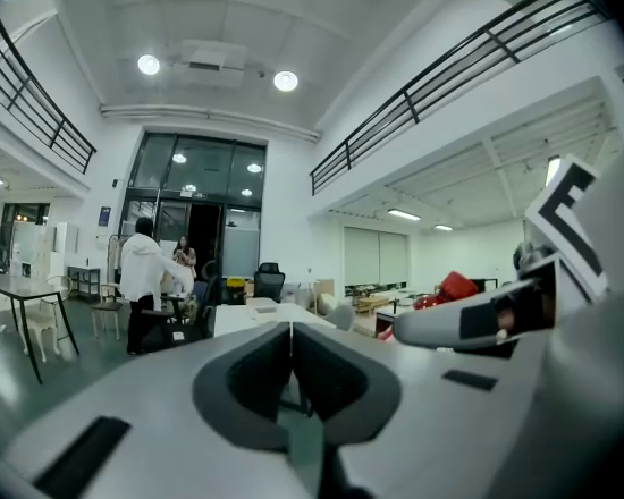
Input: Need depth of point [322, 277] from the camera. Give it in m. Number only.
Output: 4.579
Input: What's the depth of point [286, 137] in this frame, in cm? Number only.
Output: 437.2
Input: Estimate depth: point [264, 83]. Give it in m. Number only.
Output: 2.998
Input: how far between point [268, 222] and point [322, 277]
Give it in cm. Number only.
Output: 201.7
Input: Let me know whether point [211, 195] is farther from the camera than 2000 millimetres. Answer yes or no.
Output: yes
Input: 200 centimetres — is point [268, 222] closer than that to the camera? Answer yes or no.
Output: no
